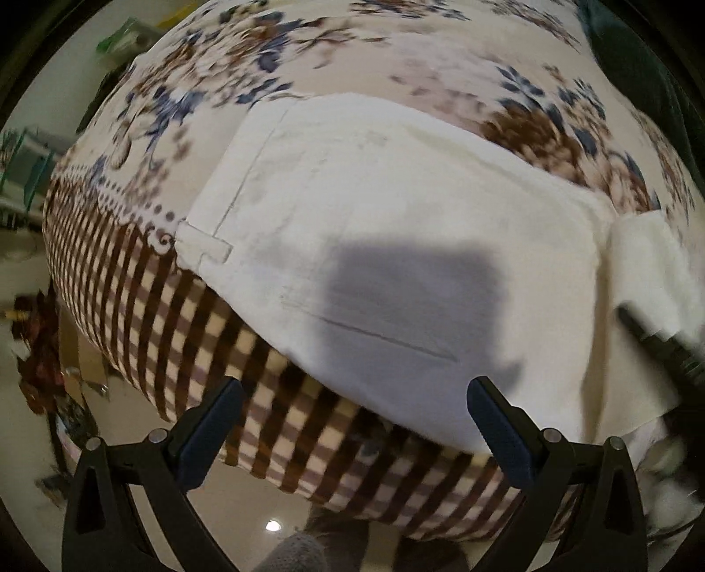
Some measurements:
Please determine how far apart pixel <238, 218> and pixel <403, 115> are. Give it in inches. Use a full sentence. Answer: Pixel <238, 218> and pixel <403, 115> are 5.8 inches apart.
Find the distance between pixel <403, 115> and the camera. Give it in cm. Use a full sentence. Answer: Along the camera's viewing axis, pixel <403, 115> is 17.1 centimeters out.
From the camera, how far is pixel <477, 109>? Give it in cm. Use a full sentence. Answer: Pixel <477, 109> appears at a camera distance of 19.1 centimeters.
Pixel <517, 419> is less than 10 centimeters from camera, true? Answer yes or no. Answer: yes
